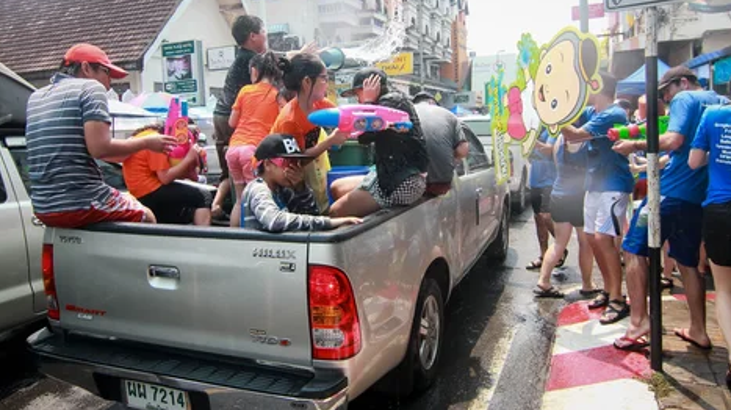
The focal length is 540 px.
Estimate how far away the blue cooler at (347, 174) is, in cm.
434.8
